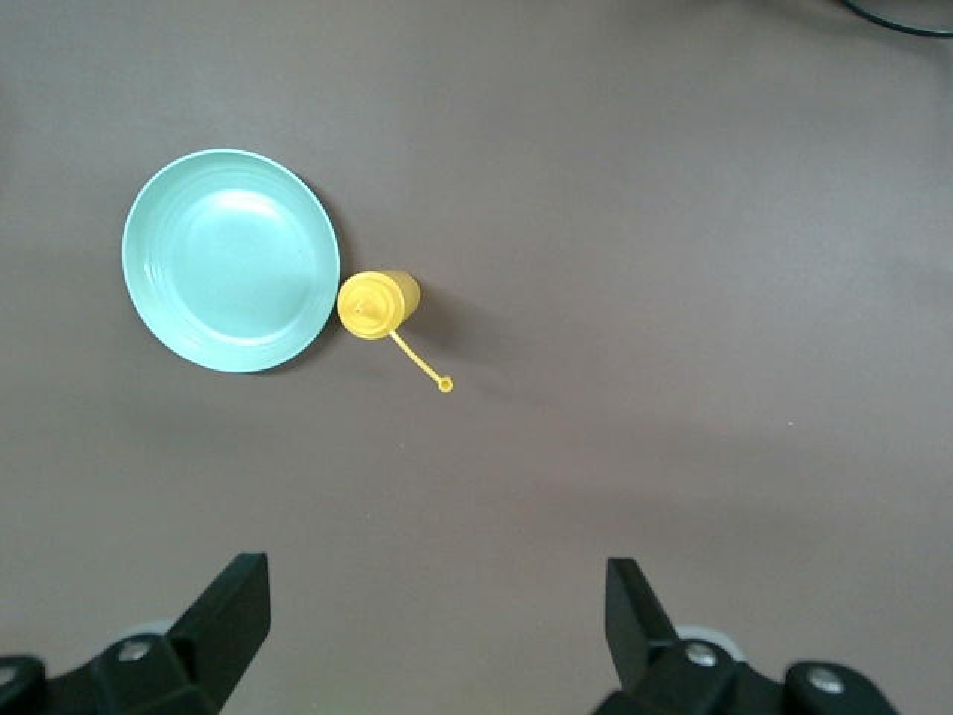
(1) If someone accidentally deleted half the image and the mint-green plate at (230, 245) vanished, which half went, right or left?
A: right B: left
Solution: B: left
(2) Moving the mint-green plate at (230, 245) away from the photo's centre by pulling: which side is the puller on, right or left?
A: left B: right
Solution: A: left
